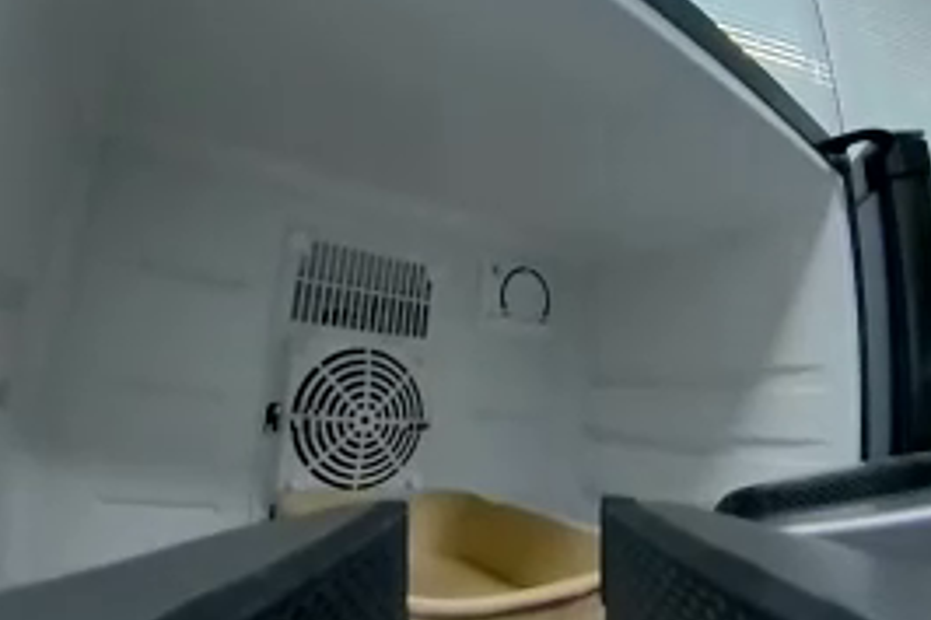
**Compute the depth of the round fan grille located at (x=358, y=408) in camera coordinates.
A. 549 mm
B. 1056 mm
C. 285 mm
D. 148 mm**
C

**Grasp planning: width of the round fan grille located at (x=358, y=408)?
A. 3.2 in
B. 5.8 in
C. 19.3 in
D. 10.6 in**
A

